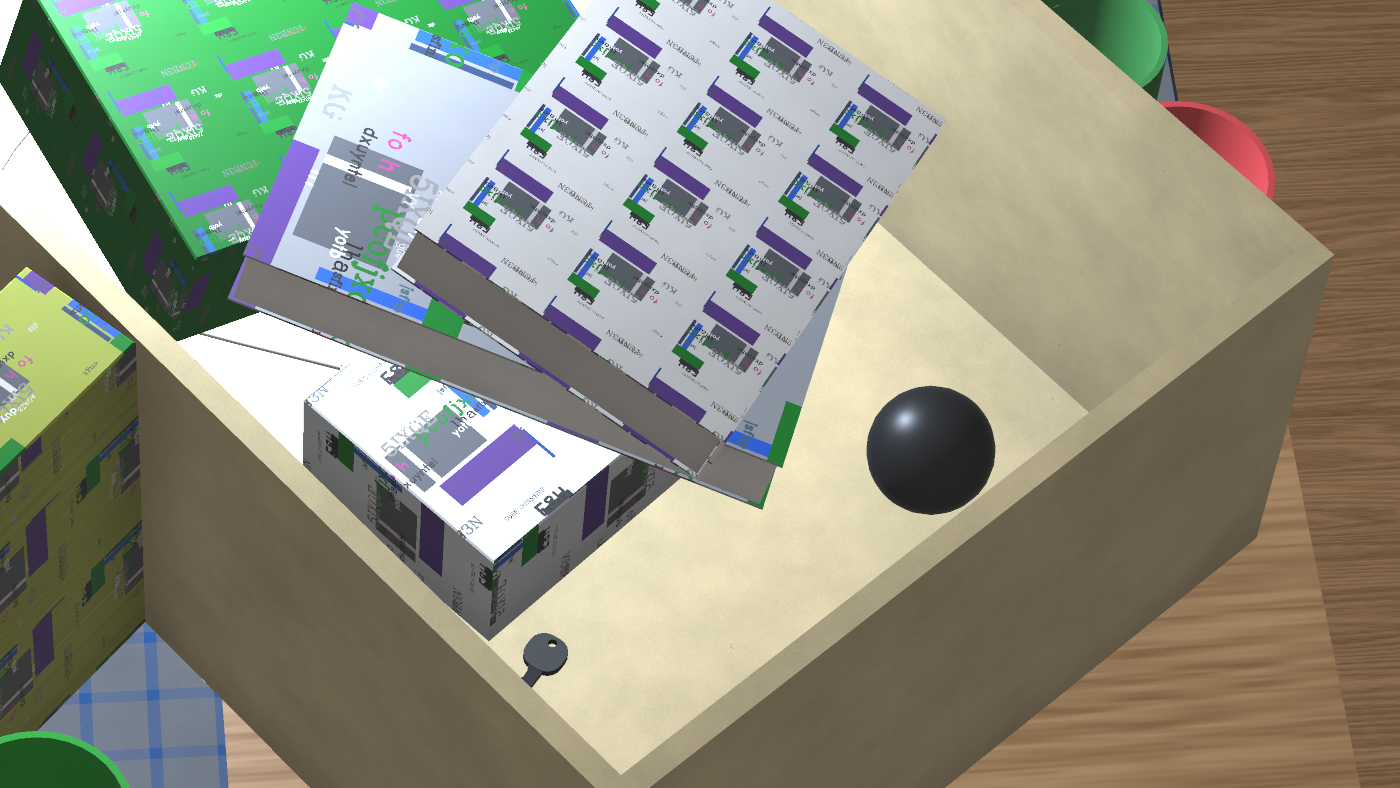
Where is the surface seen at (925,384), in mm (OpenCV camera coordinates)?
(101, -4, 2539)

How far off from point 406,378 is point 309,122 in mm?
151

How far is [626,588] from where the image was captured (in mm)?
2470

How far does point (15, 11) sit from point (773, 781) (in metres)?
0.599

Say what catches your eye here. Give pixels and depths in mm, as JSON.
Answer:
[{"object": "key", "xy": [543, 657], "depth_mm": 2443}, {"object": "book", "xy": [670, 209], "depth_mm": 2324}]

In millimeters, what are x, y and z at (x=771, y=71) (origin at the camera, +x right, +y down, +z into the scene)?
(30, -136, 2389)

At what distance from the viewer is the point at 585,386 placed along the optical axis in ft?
7.494

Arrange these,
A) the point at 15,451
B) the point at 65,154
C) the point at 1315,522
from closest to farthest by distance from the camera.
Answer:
the point at 15,451, the point at 65,154, the point at 1315,522

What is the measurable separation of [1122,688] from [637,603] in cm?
21.5

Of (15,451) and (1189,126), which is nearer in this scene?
(15,451)

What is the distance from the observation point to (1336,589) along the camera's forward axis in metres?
3.357

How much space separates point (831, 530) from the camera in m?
2.493

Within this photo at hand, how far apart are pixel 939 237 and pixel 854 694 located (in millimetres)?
347

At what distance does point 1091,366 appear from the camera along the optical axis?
8.238 ft

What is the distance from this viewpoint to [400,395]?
2440 millimetres

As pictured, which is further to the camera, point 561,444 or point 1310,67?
point 1310,67

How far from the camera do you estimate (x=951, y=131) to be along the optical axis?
8.160 feet

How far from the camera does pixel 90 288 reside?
2.277 meters
